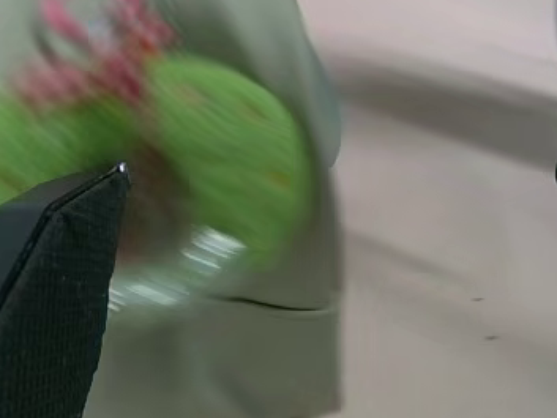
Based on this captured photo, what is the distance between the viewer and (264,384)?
197 millimetres

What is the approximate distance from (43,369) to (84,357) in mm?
12

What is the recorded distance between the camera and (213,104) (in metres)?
0.127

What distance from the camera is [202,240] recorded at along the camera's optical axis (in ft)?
0.451

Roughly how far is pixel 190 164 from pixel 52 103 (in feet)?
0.098

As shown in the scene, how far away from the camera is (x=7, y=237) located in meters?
0.073

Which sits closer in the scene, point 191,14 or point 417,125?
point 191,14

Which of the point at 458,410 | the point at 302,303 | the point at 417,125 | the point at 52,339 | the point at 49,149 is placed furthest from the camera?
the point at 417,125

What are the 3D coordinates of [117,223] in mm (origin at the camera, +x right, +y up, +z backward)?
(-25, -2, -99)

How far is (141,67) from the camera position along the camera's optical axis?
0.128m

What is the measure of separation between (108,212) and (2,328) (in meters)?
0.033

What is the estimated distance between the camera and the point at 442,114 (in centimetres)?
38.0

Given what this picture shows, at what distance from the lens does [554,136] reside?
1.202 feet

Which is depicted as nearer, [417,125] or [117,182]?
[117,182]

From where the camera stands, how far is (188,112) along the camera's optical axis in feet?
0.413

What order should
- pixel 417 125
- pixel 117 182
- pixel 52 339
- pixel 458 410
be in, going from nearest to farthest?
pixel 52 339 < pixel 117 182 < pixel 458 410 < pixel 417 125

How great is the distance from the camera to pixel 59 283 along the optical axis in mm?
76

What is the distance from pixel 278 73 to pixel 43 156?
54mm

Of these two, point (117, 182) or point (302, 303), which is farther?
point (302, 303)

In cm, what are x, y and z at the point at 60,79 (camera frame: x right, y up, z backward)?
(-4.4, 2.6, -12.5)

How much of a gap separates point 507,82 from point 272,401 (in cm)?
29.3

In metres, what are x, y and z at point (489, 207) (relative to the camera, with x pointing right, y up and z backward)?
(0.110, 0.001, -0.323)
